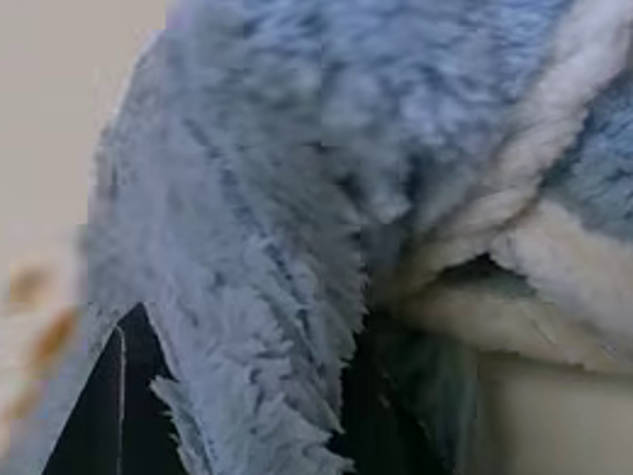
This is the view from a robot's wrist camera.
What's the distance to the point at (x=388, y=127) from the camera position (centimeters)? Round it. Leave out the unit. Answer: 11
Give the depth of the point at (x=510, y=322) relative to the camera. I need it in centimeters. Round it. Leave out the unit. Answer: 12
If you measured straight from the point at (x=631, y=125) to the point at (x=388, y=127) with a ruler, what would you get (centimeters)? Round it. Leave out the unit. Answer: 3
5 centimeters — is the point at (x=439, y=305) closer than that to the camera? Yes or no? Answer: No.
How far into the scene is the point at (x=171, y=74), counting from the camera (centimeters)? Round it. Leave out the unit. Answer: 11
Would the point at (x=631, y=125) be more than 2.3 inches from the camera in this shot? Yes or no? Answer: Yes.
